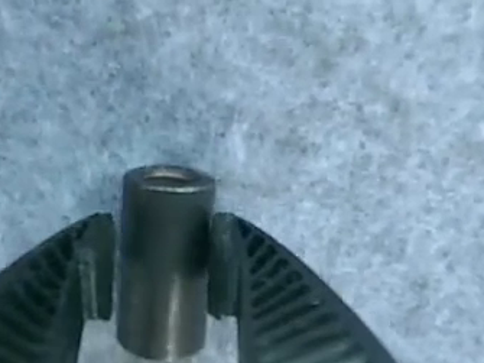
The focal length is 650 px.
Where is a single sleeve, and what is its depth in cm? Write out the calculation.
Pixel: (165, 269)
Opposite edges: (157, 359), (170, 164)
Apparent size = √((170 − 157)² + (359 − 164)²) = 195 px
True size ≈ 3.6 cm
Distance from the camera = focal length × true size / apparent size = 650 × 3.6 / 195 = 12.0 cm
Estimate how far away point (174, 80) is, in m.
0.129
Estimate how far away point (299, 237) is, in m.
0.135
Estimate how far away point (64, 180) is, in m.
0.133
